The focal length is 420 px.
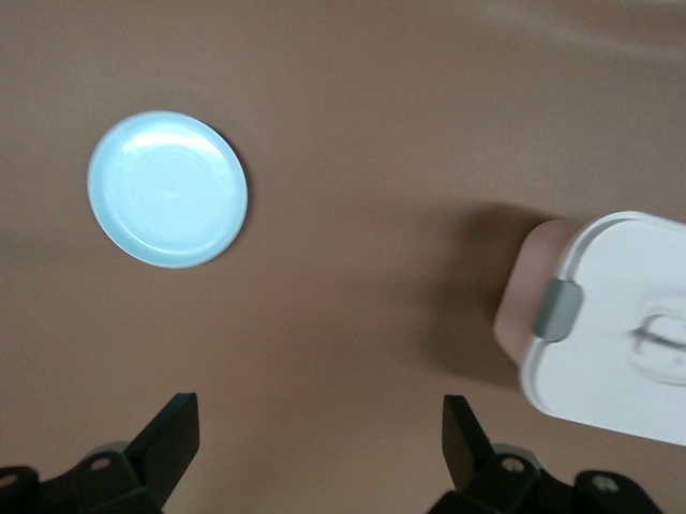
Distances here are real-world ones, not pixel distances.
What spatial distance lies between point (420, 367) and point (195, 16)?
0.535 metres

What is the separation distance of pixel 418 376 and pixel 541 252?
245mm

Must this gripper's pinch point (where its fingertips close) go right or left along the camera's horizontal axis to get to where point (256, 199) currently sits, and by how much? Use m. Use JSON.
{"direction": "left", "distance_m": 0.104}

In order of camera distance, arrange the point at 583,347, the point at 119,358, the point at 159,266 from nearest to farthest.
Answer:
the point at 583,347 < the point at 159,266 < the point at 119,358

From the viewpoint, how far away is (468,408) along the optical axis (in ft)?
0.448

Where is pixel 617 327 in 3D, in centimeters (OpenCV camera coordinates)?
(28.5, 6.9, 43.3)

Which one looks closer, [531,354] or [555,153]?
[531,354]

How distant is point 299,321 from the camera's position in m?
0.569

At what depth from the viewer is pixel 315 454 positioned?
2.022 ft

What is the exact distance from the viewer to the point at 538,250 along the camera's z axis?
1.659ft

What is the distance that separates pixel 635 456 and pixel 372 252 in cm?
55.5

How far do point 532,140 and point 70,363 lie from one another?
683 mm

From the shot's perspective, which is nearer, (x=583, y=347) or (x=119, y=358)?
(x=583, y=347)

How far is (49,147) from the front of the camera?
49.4cm

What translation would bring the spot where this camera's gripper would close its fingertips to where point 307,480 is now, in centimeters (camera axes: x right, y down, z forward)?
(-4.9, 26.9, 46.1)

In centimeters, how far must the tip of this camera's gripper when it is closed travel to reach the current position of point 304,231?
39.4

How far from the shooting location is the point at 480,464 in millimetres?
113

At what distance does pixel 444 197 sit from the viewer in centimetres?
54.8

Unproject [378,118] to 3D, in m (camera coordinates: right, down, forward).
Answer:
(0.041, -0.179, 0.519)

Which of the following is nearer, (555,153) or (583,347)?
(583,347)

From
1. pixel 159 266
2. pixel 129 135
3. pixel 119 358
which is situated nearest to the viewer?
pixel 129 135

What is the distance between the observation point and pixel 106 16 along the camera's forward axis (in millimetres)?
469

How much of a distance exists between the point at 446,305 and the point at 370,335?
114mm

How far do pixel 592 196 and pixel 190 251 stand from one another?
54.1 cm

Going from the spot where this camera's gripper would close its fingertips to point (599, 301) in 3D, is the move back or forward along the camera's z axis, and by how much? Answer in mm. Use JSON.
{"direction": "forward", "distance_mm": 259}

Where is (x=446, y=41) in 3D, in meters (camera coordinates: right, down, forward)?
(0.122, -0.270, 0.505)

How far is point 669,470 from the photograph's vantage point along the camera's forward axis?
2.224ft
